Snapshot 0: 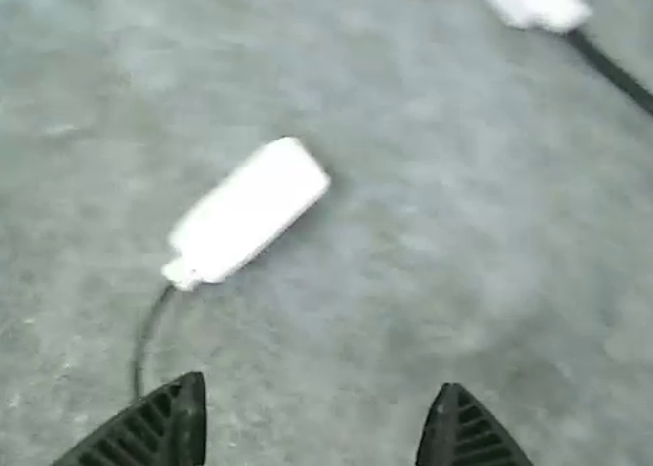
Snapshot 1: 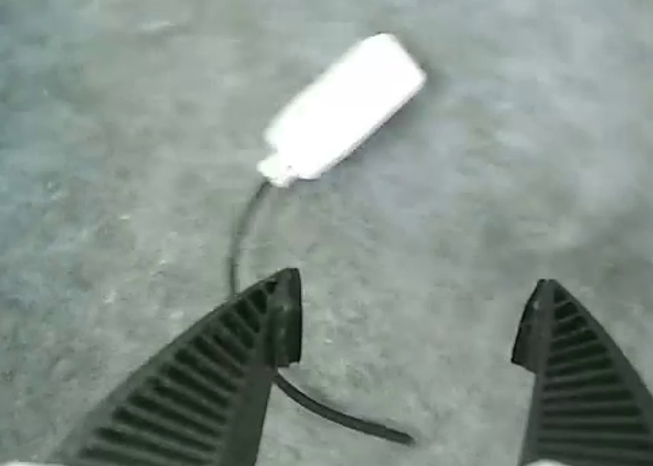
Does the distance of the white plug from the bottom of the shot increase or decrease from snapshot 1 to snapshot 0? decrease
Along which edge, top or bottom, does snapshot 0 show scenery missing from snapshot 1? top
